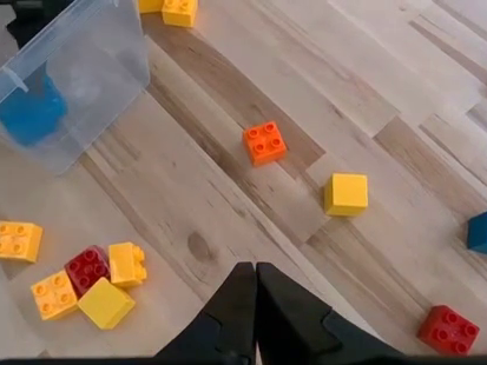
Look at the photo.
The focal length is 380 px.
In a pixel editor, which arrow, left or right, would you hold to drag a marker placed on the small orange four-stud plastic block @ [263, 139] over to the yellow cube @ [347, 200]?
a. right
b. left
a
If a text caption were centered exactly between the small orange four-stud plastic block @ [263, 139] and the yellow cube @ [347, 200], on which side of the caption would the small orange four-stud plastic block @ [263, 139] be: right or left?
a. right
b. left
b
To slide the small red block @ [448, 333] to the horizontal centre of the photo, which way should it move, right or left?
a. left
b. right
a
